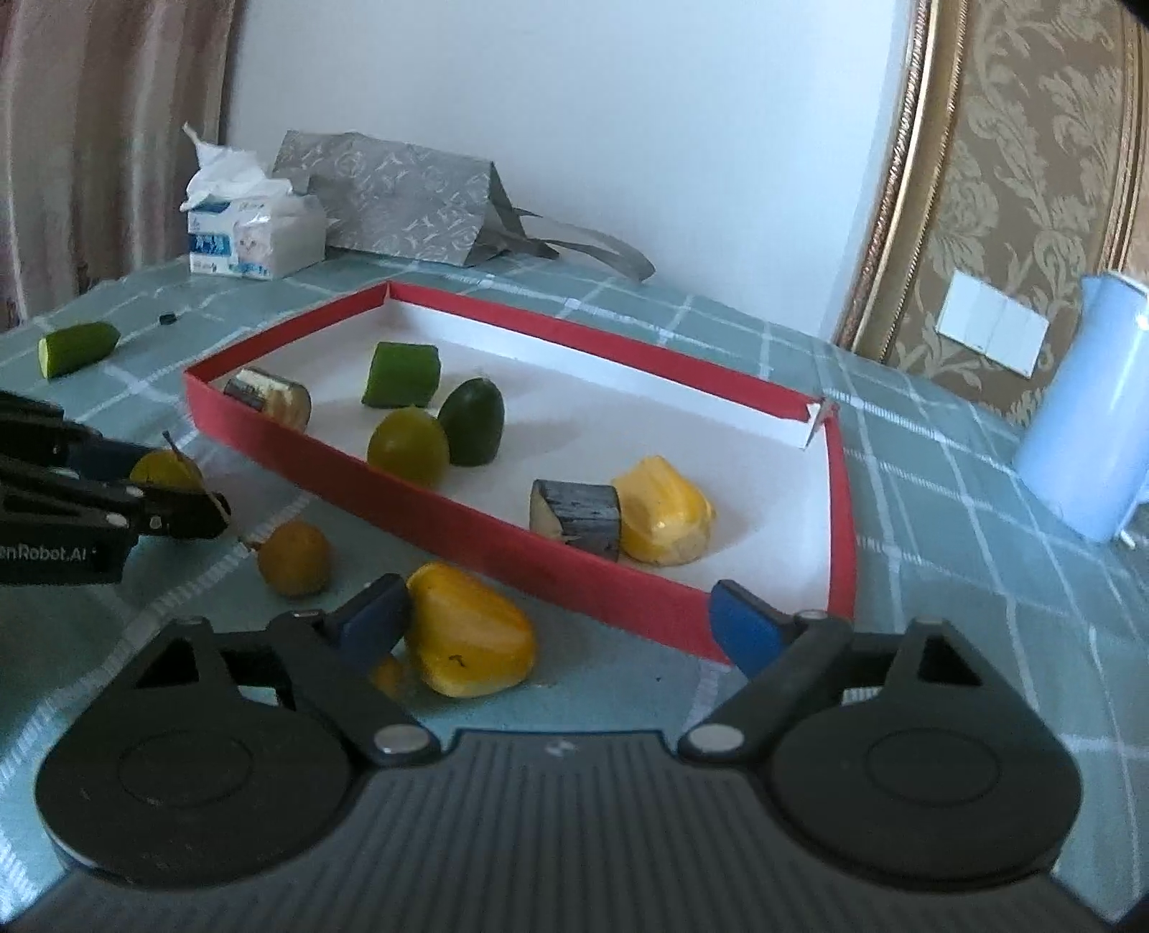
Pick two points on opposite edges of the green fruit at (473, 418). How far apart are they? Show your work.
Actual size ≈ 4.0 cm
Opposite edges: (463, 383), (486, 464)
Size in the image = √((486 − 463)² + (464 − 383)²) = 84 px
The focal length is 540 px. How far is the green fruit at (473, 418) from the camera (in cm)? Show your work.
Distance = focal length × actual size / size in the image = 540 × 4.0 / 84 = 25.7 cm
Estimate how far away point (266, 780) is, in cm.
4.4
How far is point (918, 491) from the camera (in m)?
0.310
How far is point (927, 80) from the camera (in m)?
0.409
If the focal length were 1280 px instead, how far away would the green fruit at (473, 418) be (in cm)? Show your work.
Distance = focal length × actual size / size in the image = 1280 × 4.0 / 84 = 61.0 cm
